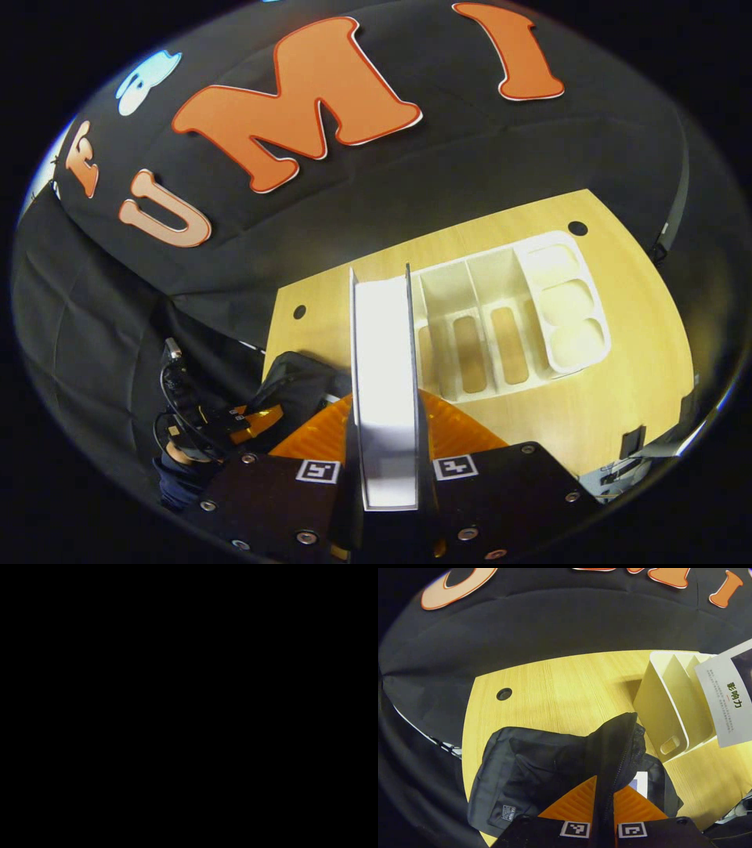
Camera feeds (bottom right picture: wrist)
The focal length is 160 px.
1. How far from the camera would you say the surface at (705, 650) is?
About 57.6 centimeters.
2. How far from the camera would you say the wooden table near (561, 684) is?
About 50.2 centimeters.
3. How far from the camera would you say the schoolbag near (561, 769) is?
About 28.1 centimeters.
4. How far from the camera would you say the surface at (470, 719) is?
About 46.6 centimeters.
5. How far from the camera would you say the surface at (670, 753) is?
About 27.5 centimeters.
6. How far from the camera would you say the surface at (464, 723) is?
About 45.7 centimeters.
